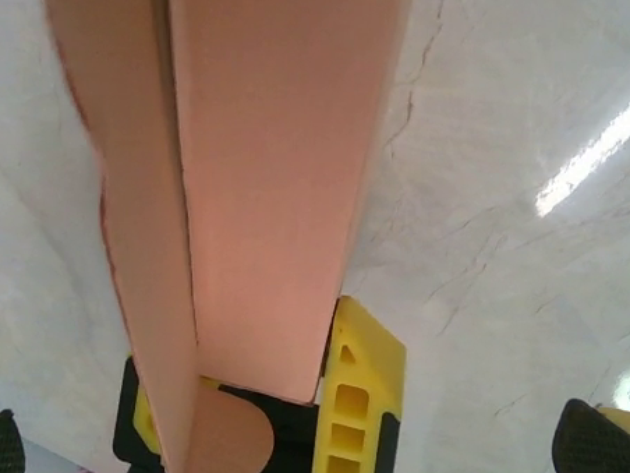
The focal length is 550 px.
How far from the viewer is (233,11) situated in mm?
91

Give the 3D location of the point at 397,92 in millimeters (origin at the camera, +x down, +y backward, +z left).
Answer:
(-54, -209, -31)

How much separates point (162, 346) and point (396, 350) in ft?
0.29

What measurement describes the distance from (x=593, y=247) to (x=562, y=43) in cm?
9.1

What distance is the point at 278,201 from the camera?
0.12m

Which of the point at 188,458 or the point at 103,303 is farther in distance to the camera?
the point at 103,303

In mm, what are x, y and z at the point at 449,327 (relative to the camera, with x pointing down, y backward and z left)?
(48, -293, -70)

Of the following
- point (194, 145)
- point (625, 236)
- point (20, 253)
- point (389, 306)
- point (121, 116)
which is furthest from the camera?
point (20, 253)

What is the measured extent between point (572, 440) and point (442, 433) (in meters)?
0.29

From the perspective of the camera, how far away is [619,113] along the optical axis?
0.630ft

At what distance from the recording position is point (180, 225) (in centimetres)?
12.5

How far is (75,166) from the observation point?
28.9 cm

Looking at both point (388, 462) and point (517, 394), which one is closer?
point (388, 462)

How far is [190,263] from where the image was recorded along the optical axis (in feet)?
0.46

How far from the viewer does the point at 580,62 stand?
0.603 feet

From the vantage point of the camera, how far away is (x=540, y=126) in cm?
20.3

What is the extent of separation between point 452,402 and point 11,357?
40.7 cm

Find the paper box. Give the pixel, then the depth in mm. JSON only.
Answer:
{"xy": [261, 145], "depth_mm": 110}
